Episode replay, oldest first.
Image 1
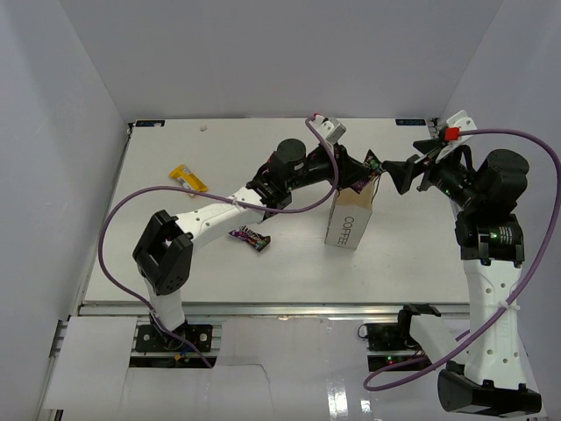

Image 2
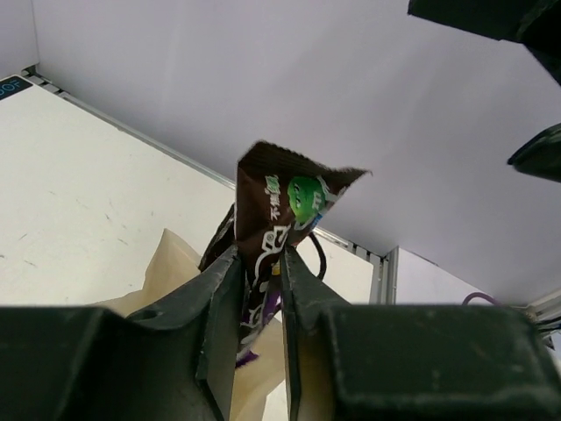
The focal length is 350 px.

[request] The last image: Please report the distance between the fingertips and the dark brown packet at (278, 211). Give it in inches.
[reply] 1.3 inches
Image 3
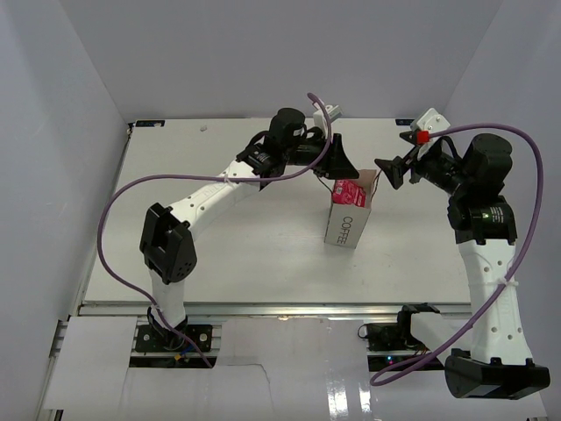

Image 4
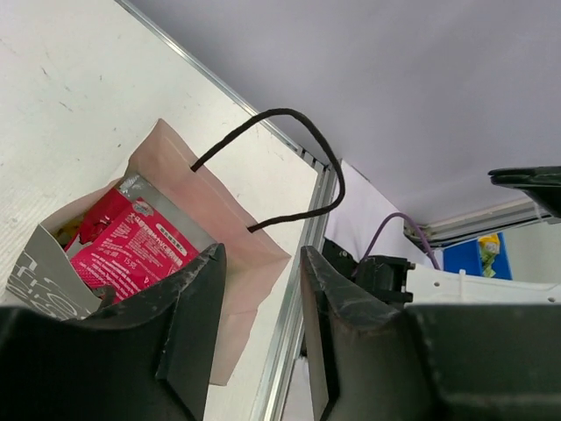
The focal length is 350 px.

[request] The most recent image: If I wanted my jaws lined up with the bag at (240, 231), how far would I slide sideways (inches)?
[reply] 0.7 inches to the left
